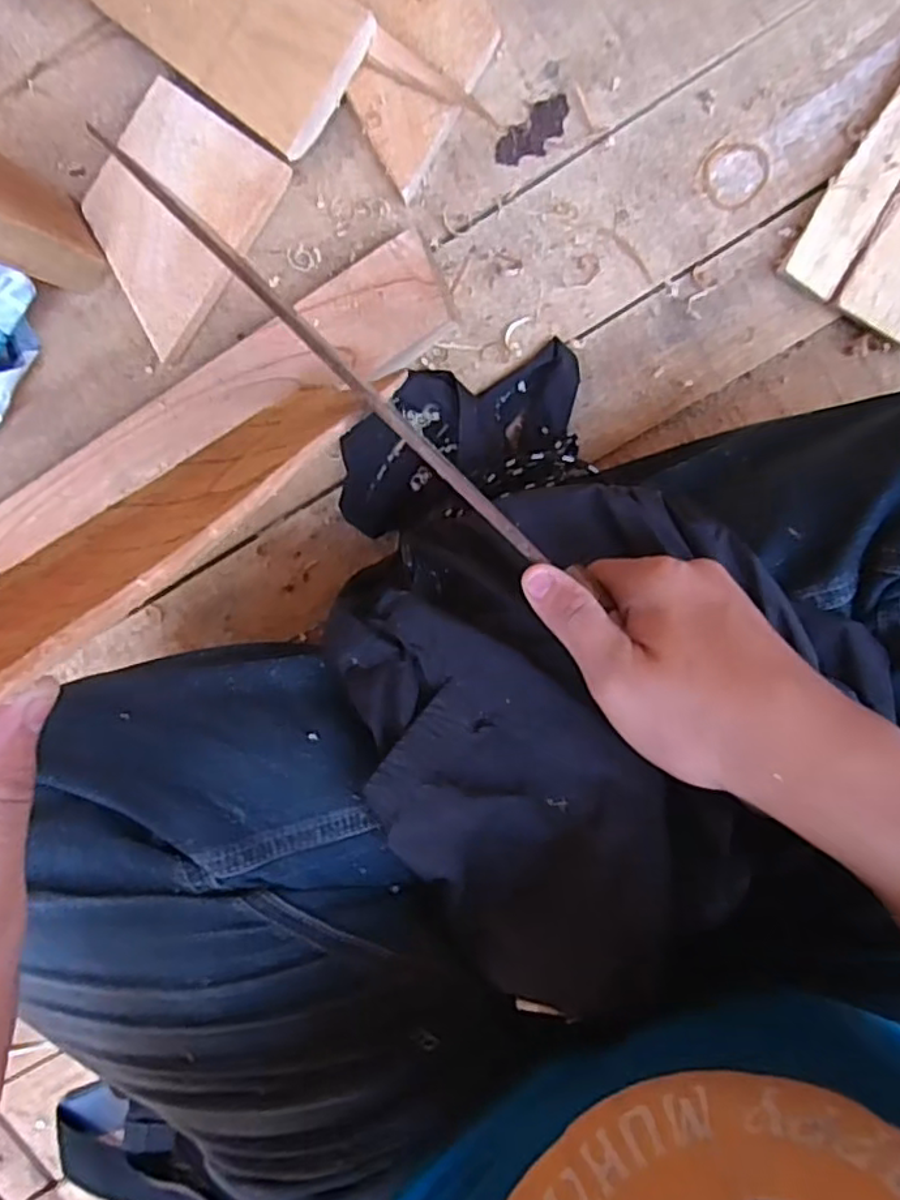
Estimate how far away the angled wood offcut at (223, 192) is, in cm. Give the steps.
Opposite edges: (283, 160), (158, 360)
Real span ~ 14.4 cm
Apparent span = sqrt((283 - 158)**2 + (360 - 160)**2) = 236 px
Focal length ~ 750 px
Distance = focal length * real span / apparent span = 750 * 14.4 / 236 = 45.8 cm
